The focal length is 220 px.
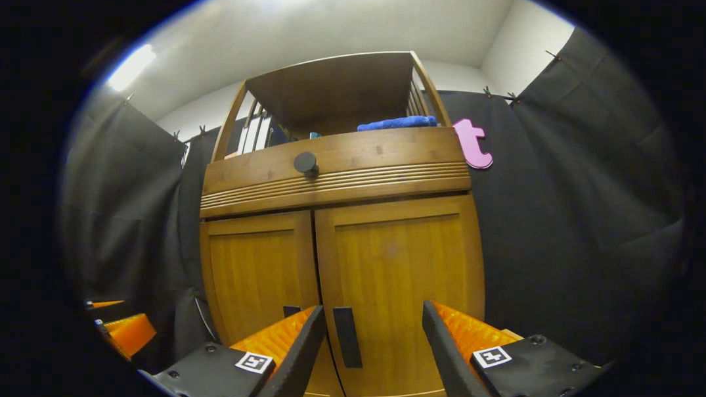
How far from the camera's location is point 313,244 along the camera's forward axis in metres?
0.359

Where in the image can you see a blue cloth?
(398,123)

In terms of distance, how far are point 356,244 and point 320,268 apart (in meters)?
0.081

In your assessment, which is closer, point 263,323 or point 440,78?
point 263,323

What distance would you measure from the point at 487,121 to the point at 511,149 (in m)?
0.250

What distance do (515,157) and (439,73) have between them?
1.110 meters

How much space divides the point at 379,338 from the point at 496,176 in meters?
1.068

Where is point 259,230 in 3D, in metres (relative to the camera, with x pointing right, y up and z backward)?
(-0.179, -0.065, -0.367)

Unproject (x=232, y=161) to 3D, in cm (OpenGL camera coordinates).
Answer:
(-26.1, 9.6, -39.9)

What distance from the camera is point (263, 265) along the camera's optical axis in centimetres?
35.8

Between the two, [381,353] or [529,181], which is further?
[529,181]

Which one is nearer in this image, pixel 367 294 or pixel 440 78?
pixel 367 294

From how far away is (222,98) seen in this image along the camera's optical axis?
1442 mm

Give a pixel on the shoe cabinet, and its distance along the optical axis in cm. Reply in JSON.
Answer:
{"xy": [341, 236], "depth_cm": 35.6}

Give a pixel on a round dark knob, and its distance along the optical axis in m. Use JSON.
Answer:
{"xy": [305, 162], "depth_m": 0.361}

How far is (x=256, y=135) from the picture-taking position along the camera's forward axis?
64.8 cm

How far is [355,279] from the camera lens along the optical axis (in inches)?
13.11

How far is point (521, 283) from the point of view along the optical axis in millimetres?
756

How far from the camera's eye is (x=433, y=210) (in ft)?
1.118

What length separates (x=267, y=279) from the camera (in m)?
0.353
